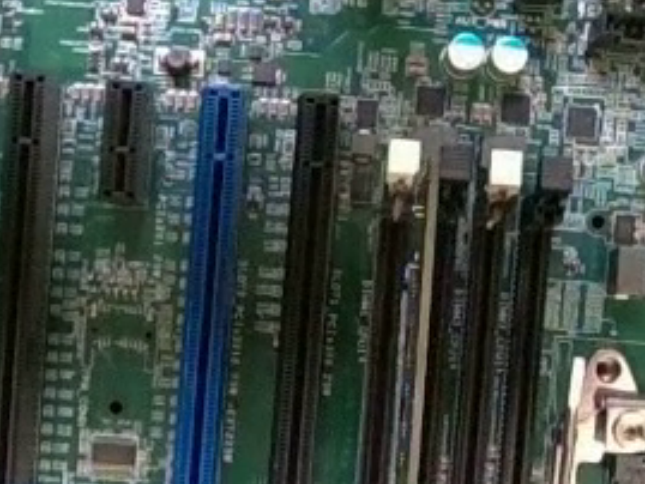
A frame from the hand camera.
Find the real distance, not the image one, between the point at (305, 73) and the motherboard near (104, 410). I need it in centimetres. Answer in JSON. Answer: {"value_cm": 8.6}
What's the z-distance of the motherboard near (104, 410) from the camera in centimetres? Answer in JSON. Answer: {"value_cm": 20.5}
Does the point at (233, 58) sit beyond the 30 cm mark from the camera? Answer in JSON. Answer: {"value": false}
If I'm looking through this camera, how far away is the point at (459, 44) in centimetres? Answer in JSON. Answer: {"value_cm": 20.4}
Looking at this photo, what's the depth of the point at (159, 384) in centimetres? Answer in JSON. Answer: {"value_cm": 20.6}
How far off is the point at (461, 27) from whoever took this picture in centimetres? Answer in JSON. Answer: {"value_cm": 21.2}
